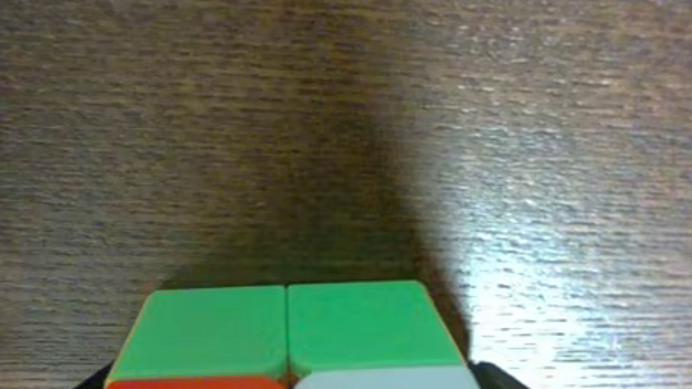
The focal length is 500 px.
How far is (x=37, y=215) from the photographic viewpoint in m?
0.080

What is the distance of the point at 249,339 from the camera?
74mm

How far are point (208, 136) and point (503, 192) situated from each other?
0.052 m

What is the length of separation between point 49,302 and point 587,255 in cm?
9.9

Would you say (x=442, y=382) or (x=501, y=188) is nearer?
(x=442, y=382)

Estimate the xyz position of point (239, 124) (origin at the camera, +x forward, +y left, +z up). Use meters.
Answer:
(0.079, 0.017, 0.011)

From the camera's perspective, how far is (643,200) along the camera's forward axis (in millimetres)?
93

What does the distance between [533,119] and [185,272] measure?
2.58 inches

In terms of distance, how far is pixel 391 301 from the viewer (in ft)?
0.279

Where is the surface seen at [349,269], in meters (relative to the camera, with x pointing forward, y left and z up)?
(0.091, 0.000, -0.014)

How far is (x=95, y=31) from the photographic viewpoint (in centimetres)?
7.2

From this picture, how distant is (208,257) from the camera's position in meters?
0.086

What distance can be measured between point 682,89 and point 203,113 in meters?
0.079

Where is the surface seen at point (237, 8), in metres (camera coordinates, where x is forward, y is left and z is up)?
(0.073, 0.016, 0.028)

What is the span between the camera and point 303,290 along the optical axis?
8.8cm

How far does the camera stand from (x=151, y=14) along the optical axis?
72 millimetres

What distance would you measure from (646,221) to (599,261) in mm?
11

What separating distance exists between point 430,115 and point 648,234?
49 millimetres

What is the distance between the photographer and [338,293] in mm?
87

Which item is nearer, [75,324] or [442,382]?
[442,382]
